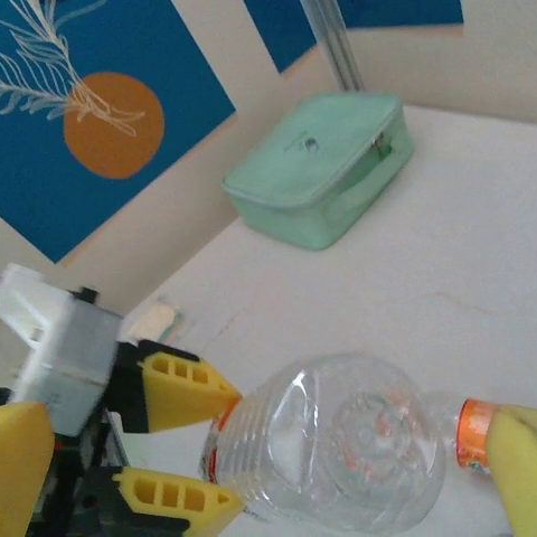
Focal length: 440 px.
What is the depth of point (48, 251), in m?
0.717
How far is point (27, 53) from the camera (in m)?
0.600
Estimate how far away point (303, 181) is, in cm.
61.2
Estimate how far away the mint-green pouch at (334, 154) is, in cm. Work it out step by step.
Actual span ≈ 28.3 cm
Edges: (259, 230), (394, 95)
Span in the image = √((394 − 259)² + (230 − 95)²) = 191 px
Depth = focal length × actual span / span in the image = 440 × 28.3 / 191 = 65.2 cm
